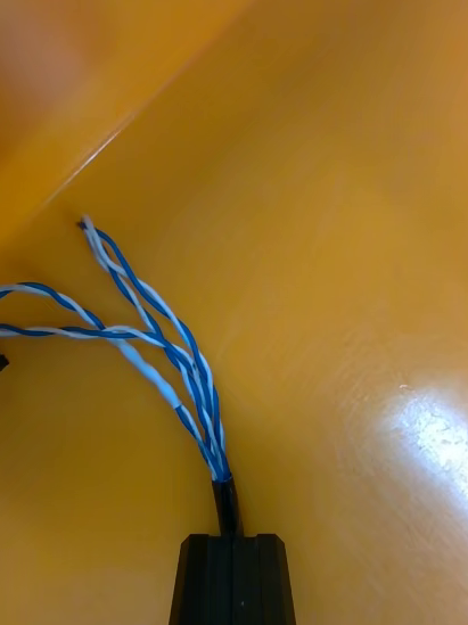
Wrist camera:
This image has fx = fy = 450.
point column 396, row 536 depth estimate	108mm
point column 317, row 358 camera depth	108mm
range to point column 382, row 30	110mm
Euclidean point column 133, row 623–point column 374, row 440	73mm
